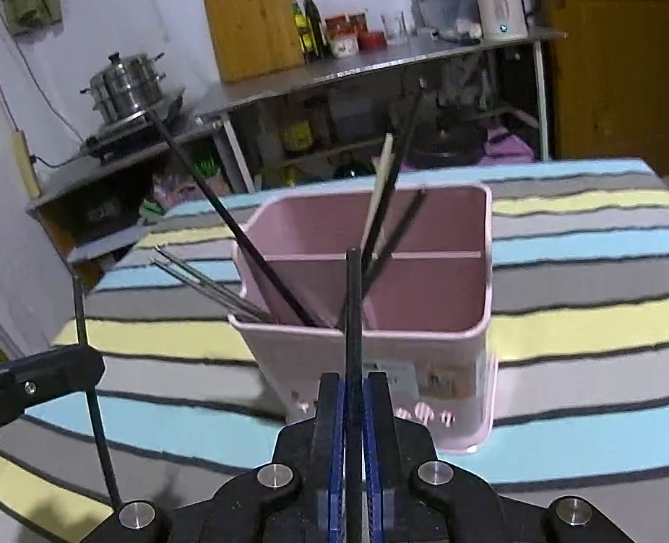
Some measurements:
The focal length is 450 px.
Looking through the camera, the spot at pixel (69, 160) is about 1.465 m away.
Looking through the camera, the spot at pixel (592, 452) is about 0.227 m away.
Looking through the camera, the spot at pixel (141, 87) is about 1.264 m away.
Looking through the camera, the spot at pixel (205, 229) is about 0.615 m away.
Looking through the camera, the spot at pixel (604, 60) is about 1.289 m away.
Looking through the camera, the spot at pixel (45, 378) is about 0.149 m away.
